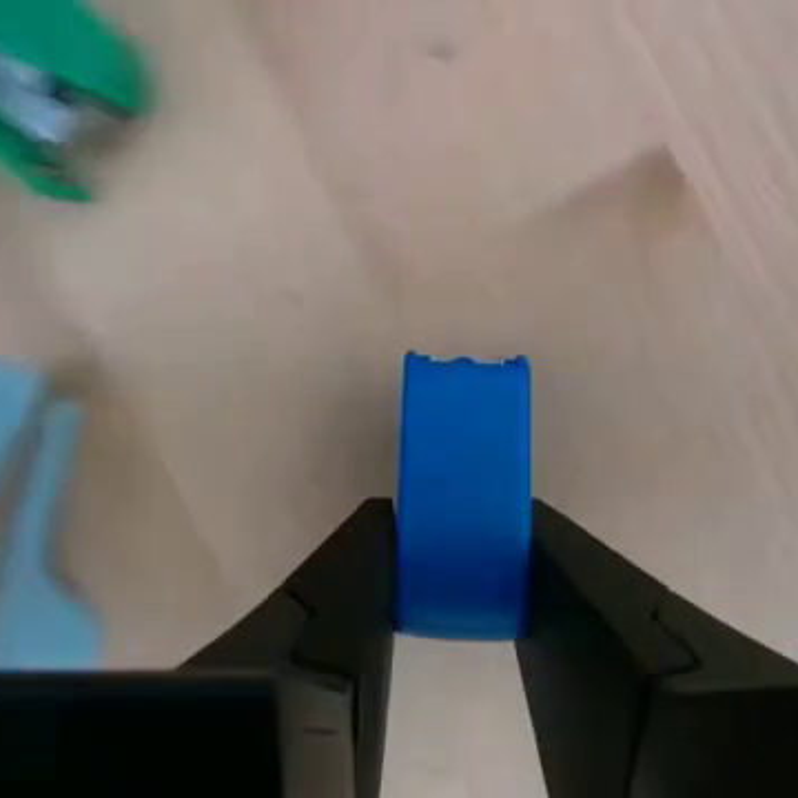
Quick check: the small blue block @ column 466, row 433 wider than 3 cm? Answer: No.
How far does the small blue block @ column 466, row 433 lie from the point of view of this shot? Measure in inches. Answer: 3.5
